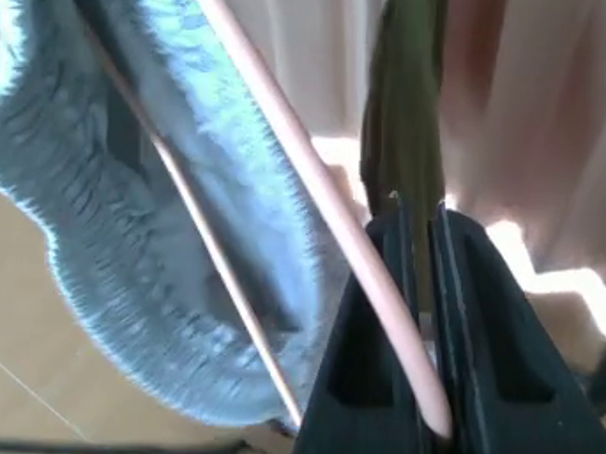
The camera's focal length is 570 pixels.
- dist the spot at (265,32) to the spot at (569,212), in cm?
- 61.2 cm
- Find the difference in distance from the camera, the spot at (559,295) versus the spot at (532,4). (Unit: cm)
- 41.8 cm
- Depth of the spot at (82,449) from the viewer, in cm?
- 111.1 cm
